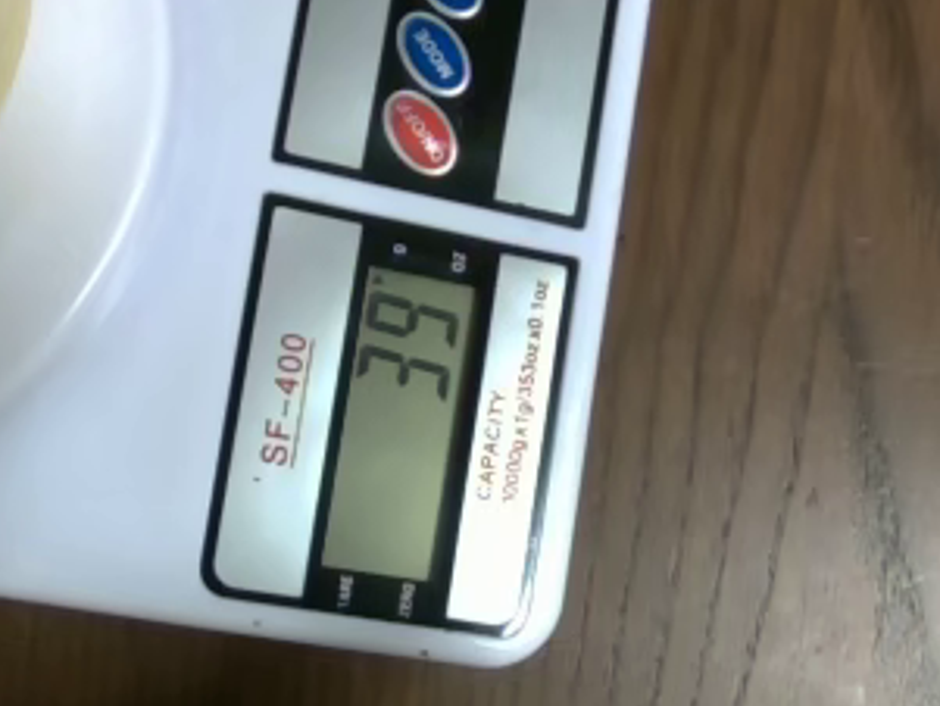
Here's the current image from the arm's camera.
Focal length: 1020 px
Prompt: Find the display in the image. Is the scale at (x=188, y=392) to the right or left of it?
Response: Left.

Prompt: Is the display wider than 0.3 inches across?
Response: Yes.

